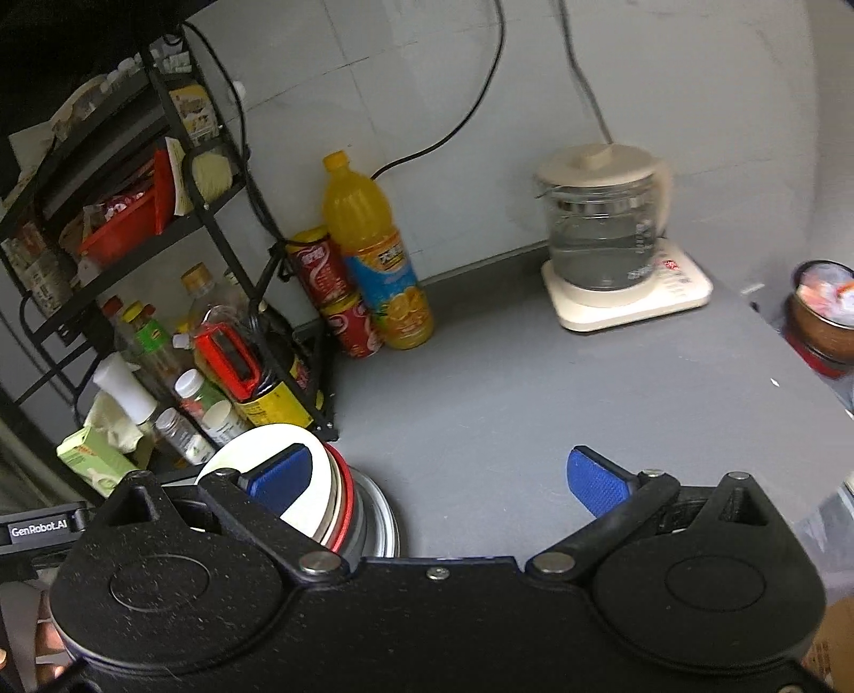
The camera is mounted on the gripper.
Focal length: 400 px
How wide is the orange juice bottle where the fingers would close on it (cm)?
about 7 centimetres
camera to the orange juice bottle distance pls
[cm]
about 44 centimetres
